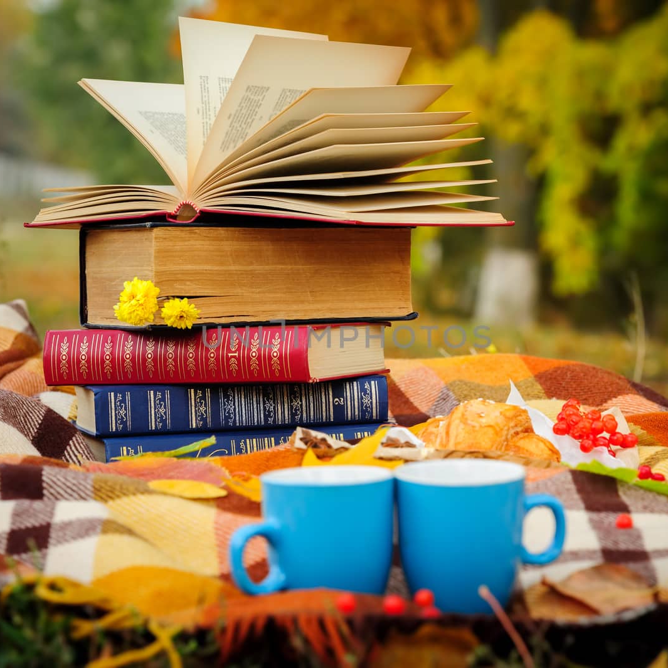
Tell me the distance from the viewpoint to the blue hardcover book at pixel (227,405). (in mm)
Depth: 897 millimetres.
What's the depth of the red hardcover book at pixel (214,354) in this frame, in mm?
Depth: 875 millimetres.
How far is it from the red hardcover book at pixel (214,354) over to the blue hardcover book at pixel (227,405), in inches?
About 1.6 inches.
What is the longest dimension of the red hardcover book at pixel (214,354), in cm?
It's about 22.4 centimetres long.
